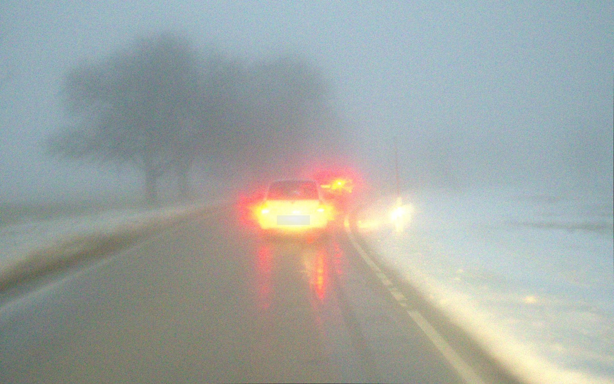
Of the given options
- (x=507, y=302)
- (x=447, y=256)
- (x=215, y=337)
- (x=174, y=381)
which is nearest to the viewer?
(x=174, y=381)

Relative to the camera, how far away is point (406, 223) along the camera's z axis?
944 inches

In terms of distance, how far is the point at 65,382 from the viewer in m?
7.97

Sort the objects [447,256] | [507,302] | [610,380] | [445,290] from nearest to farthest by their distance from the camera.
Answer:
[610,380]
[507,302]
[445,290]
[447,256]

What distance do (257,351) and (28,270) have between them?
8.86 m

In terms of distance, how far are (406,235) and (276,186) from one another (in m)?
3.06

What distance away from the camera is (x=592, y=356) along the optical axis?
8663 mm

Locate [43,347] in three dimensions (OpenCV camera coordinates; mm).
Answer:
(-2238, 1348, 9360)

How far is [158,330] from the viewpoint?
33.9 feet

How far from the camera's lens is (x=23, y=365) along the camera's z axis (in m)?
8.57

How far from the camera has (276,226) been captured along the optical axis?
23.9 metres

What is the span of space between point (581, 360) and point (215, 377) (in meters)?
2.83

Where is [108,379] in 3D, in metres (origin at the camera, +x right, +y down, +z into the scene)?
(-1.43, 1.38, 7.97)

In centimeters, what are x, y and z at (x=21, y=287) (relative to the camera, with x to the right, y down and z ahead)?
(-382, 133, 1476)

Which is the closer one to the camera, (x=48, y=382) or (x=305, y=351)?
(x=48, y=382)

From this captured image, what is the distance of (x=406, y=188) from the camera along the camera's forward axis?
945 inches

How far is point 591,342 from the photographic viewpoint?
30.8 feet

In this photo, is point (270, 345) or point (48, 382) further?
point (270, 345)

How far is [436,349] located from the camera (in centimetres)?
977

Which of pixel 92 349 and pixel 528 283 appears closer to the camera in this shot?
pixel 92 349

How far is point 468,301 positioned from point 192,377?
492 cm

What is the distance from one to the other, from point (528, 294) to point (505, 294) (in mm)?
308

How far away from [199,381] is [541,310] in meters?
4.86
